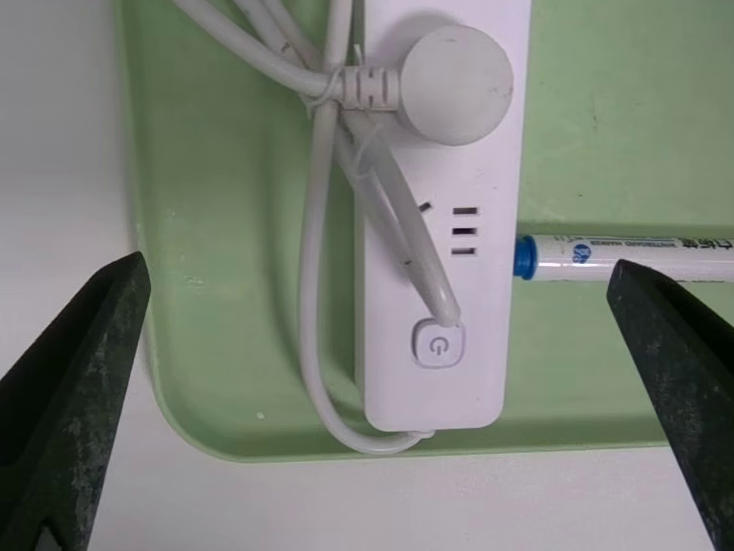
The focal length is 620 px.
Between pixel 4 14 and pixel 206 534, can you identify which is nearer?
pixel 4 14

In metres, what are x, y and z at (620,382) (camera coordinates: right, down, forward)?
(0.100, 0.042, 0.249)

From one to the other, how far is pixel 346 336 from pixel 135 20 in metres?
0.130

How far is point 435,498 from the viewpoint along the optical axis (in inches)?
10.08

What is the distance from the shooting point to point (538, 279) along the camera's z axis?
0.222m

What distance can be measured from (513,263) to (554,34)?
8.0 cm

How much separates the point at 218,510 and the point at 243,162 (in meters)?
0.141

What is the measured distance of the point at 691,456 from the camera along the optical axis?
9.7 cm

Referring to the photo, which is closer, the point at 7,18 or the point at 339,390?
the point at 7,18

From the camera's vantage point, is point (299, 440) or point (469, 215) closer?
point (469, 215)

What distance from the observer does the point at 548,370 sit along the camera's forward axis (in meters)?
0.244

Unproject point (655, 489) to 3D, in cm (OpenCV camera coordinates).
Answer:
(12.1, 9.0, 26.5)

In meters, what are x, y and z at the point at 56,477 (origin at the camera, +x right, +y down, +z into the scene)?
(-0.039, 0.025, 0.074)

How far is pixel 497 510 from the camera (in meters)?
0.260

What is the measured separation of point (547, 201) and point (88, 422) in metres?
0.182

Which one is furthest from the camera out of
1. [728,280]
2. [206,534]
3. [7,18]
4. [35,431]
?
[206,534]

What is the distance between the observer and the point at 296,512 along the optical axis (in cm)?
25.2

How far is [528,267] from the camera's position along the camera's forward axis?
0.217 metres

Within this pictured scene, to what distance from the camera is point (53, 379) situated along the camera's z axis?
8.2 cm

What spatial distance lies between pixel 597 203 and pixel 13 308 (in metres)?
0.216

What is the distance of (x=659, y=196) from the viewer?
23.1 centimetres

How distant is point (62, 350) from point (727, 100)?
231 millimetres

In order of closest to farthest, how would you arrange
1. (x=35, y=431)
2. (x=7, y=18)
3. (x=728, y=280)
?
(x=35, y=431) → (x=7, y=18) → (x=728, y=280)
